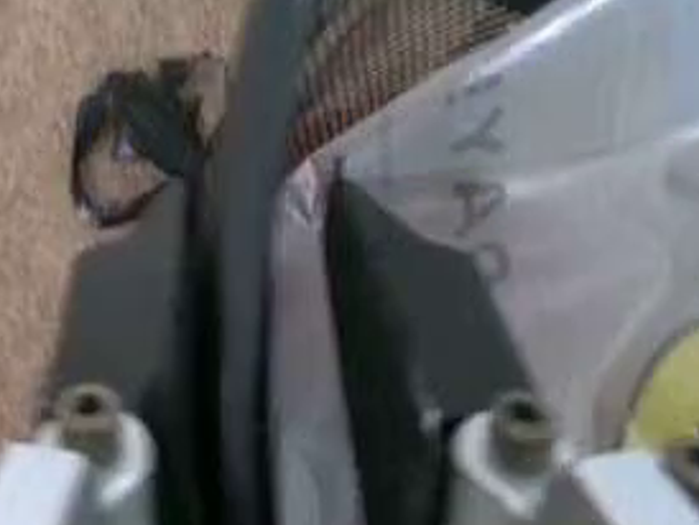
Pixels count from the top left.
What's farther from the viewpoint: the point at (8, 159) or the point at (192, 31)?
The point at (192, 31) is the more distant one.
Depth reading at the point at (146, 138)?
Depth: 38.6 centimeters.
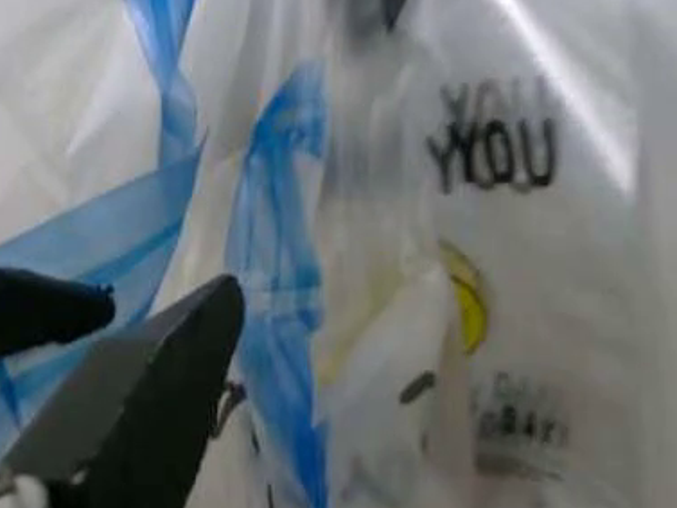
Depth reading at the point at (40, 175)?
Depth: 58.9 centimeters.
